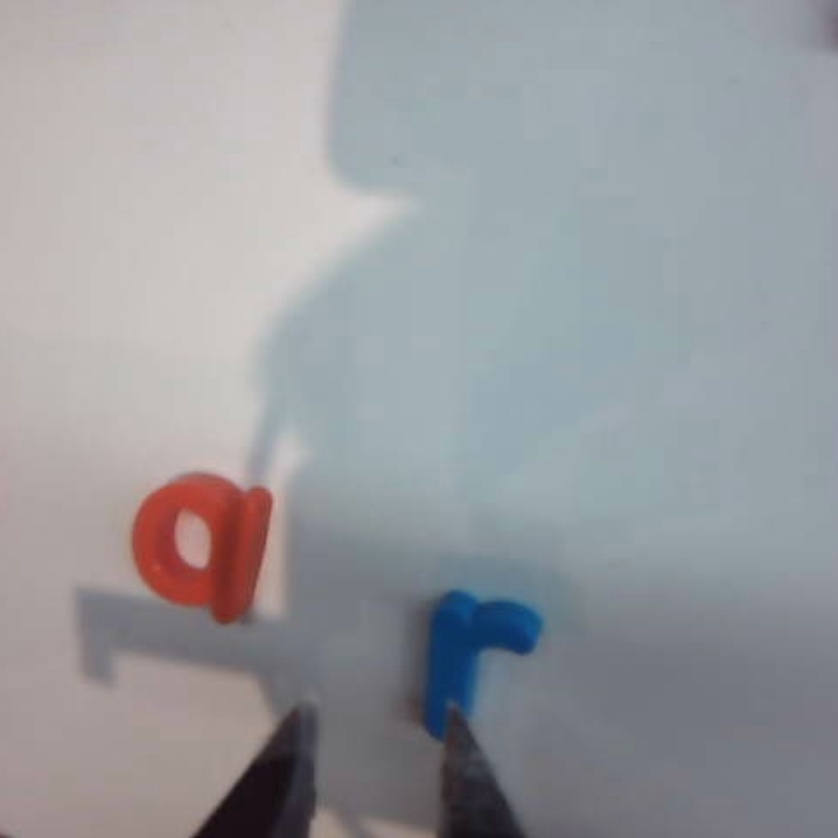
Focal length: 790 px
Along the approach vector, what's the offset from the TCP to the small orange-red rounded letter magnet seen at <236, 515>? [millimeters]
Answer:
39 mm
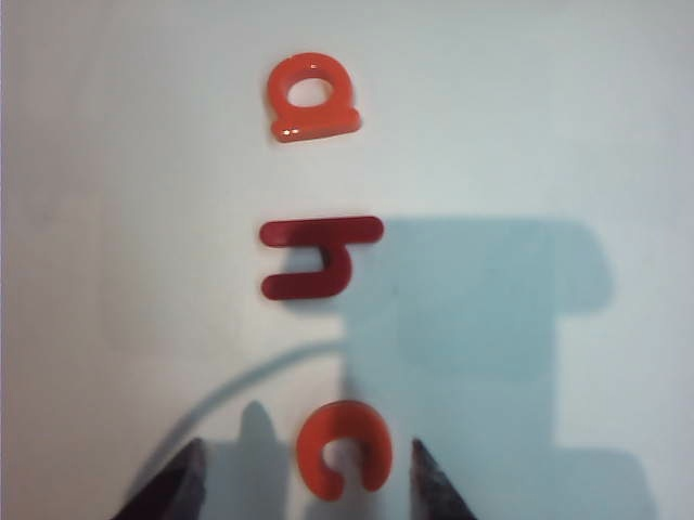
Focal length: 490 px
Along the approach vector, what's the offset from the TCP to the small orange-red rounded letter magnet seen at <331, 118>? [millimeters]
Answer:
66 mm
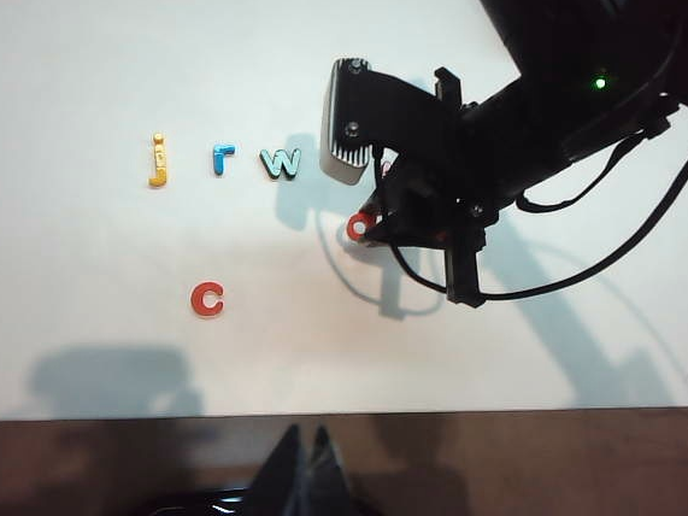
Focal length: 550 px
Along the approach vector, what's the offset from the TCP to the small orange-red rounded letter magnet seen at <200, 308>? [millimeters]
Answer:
252 mm
